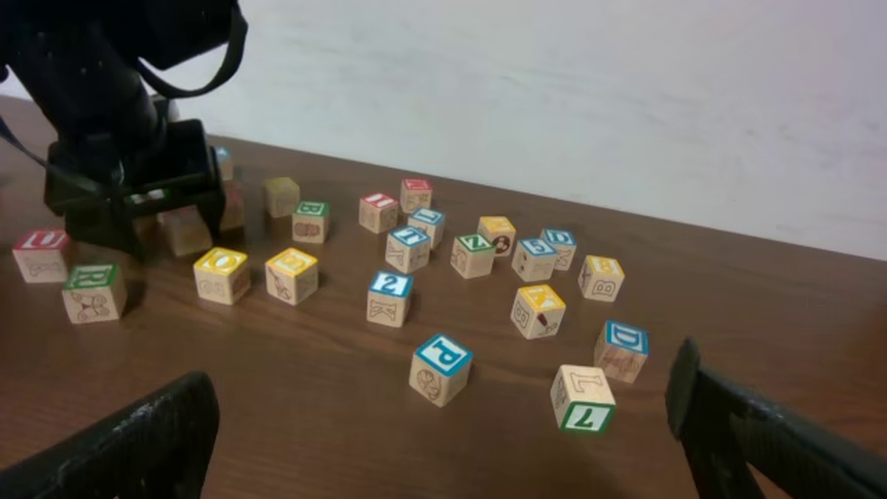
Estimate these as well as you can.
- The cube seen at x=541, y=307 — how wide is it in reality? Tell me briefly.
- Looks like 4 centimetres.
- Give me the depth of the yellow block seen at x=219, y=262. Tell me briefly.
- Roughly 35 centimetres from the viewpoint.
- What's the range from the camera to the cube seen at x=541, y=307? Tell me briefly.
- 36 centimetres or so.
